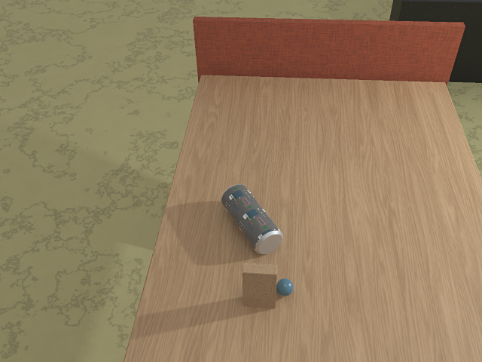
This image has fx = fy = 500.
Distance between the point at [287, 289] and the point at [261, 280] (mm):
65
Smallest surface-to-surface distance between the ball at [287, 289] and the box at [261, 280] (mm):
5
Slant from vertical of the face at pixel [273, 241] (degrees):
0
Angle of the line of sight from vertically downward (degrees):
47
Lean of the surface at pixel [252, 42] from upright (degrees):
0
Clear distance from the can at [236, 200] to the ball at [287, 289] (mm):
62
